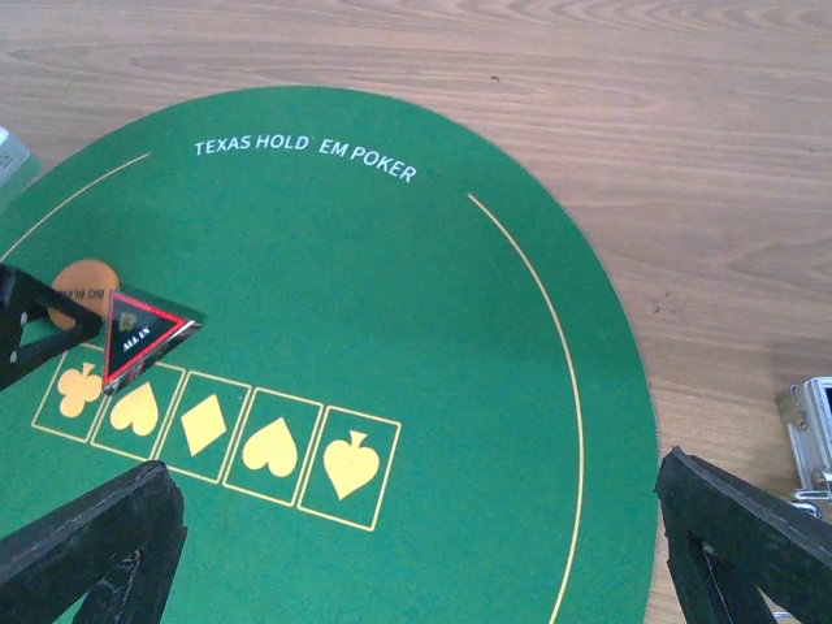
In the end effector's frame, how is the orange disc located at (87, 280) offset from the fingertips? left by 8.6 in; down by 2.2 in; forward by 9.4 in
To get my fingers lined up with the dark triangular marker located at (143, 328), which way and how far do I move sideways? left by 6.5 in
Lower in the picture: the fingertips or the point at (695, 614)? the point at (695, 614)
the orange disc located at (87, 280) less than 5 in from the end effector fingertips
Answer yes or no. no
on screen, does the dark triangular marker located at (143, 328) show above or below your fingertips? above
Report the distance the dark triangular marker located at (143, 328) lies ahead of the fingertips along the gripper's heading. 7.8 in
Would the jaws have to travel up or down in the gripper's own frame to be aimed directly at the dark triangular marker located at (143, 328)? down
